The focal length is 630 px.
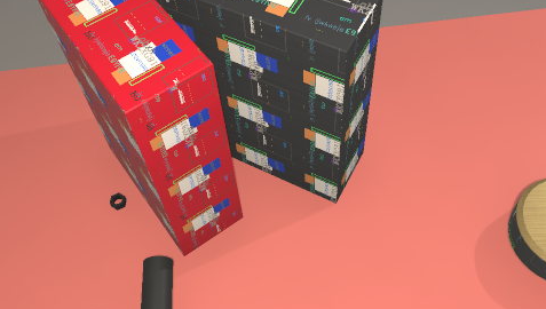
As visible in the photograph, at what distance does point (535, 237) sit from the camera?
1.629ft

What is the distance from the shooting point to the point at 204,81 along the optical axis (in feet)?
1.269

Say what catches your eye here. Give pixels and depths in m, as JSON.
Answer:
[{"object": "box", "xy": [277, 55], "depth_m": 0.426}]

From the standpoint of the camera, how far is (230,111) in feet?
1.711

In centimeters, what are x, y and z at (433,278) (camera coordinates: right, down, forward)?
(13.1, 10.1, 51.9)

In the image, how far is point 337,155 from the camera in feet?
1.614

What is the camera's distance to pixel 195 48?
38.6cm

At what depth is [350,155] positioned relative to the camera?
0.533 metres

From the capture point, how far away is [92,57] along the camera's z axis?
38.6 cm

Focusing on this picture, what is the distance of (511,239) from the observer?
20.69 inches
